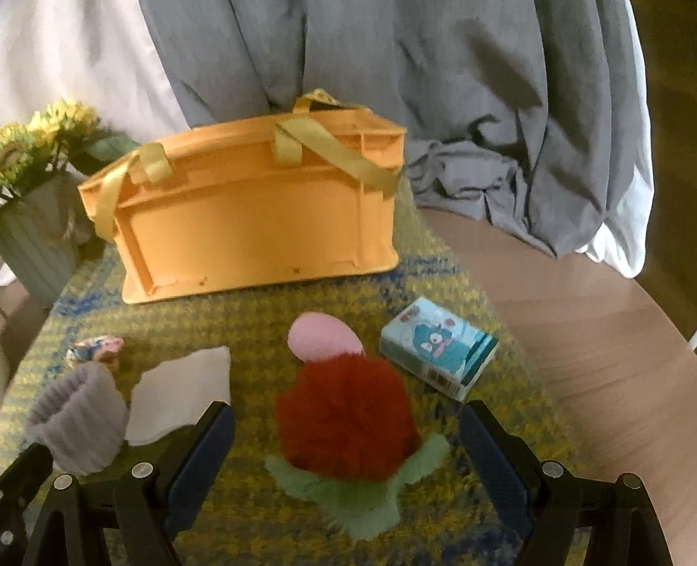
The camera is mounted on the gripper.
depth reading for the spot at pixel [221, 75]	0.322 metres
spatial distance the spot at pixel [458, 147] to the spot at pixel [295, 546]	0.514 metres
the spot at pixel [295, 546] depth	0.119 metres
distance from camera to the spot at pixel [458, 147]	0.441 metres
